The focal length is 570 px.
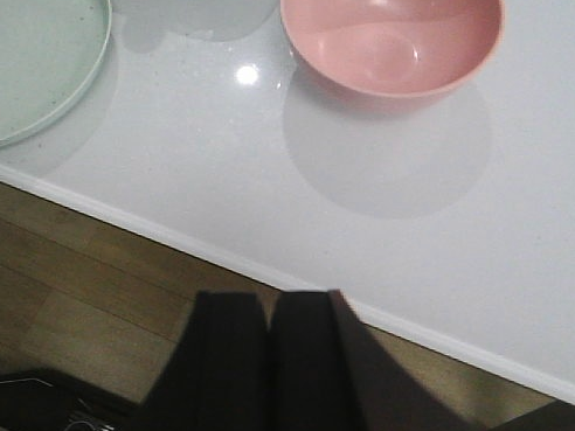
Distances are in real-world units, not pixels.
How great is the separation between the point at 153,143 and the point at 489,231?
0.714 feet

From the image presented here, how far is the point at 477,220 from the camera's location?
1.186ft

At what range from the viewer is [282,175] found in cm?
36.8

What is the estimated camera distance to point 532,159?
0.377m

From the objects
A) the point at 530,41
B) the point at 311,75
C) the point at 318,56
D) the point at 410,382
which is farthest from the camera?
the point at 530,41

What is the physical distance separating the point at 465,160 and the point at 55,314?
3.013 ft

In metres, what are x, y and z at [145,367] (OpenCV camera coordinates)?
(-0.257, 0.274, 1.053)

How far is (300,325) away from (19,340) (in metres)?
1.103

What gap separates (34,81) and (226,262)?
181 mm

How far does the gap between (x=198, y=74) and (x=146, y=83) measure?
36 mm

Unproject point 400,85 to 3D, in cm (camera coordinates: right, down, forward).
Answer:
(7.4, -8.5, 37.9)

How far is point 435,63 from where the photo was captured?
1.264ft

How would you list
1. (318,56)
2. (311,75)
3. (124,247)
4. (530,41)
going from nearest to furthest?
(311,75), (318,56), (530,41), (124,247)

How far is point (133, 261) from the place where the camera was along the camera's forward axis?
1.119 meters

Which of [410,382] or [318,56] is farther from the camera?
[318,56]

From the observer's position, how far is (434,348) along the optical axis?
0.335m

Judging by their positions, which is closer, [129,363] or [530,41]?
[530,41]

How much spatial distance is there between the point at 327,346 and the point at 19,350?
110.4 cm

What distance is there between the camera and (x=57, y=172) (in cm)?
36.1

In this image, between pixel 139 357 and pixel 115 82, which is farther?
pixel 139 357

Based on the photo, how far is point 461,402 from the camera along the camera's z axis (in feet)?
3.564

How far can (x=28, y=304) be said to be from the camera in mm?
1083

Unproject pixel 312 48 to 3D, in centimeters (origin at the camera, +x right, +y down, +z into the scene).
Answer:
(1.7, -11.0, 37.4)
